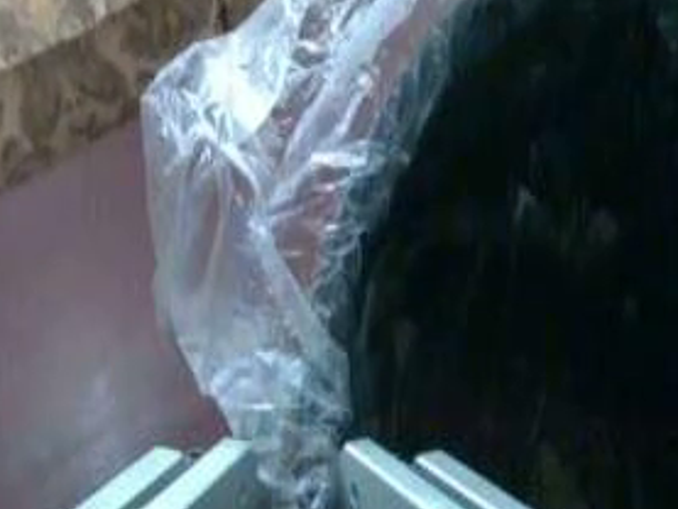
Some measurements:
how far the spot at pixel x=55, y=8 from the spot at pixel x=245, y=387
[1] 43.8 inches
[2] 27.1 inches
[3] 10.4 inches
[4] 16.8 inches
1
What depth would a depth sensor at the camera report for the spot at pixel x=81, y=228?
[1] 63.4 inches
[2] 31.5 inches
2
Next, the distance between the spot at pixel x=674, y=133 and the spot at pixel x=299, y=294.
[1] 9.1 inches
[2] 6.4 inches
2
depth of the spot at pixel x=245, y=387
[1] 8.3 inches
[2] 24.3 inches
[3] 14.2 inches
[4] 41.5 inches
1
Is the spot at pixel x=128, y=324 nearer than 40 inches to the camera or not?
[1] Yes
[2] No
1
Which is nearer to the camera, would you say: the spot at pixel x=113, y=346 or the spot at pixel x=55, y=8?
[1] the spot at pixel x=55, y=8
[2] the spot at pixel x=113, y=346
2
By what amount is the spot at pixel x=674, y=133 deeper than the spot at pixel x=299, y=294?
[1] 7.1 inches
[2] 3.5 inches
2
